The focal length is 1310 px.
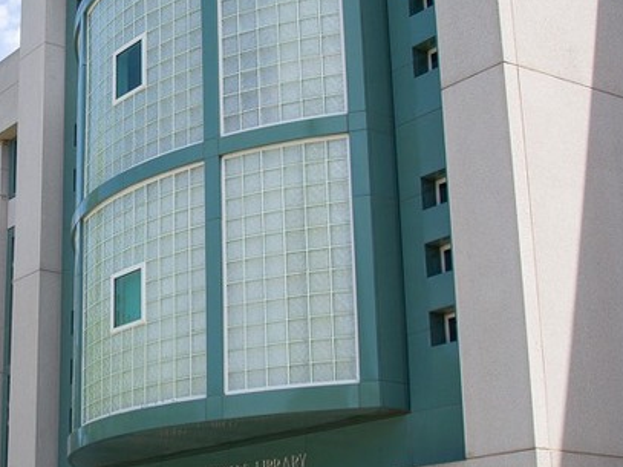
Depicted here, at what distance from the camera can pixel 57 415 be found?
28.3 m

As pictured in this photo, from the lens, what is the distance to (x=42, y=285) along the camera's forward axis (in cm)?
2887

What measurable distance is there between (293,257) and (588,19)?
593cm

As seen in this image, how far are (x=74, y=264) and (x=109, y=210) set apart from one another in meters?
2.49

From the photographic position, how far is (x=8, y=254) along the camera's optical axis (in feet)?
111

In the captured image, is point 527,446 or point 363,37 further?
point 363,37

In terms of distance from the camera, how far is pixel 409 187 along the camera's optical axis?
21386 mm

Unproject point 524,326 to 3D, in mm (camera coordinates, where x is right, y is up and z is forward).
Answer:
(2862, -1298, 18765)

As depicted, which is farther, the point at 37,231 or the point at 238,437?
the point at 37,231

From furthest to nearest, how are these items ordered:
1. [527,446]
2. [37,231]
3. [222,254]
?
[37,231], [222,254], [527,446]

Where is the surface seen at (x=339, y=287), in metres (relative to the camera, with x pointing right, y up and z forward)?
(0.40, -0.85, 20.95)

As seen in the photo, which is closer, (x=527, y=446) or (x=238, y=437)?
(x=527, y=446)

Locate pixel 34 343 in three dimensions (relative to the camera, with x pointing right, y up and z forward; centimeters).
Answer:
(-617, -246, 2870)

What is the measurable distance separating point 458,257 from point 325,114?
3541mm

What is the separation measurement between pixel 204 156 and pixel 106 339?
13.0ft

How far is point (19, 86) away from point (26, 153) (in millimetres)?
2794

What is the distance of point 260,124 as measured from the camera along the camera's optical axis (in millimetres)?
22244

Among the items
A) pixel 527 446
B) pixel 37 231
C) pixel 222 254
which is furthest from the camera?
pixel 37 231

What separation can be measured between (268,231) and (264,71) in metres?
2.86

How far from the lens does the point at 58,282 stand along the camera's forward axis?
2909 centimetres

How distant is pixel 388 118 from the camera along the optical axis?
21852 millimetres

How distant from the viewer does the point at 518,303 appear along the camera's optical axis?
18.9 meters

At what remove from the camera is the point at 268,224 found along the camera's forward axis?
21.7 meters
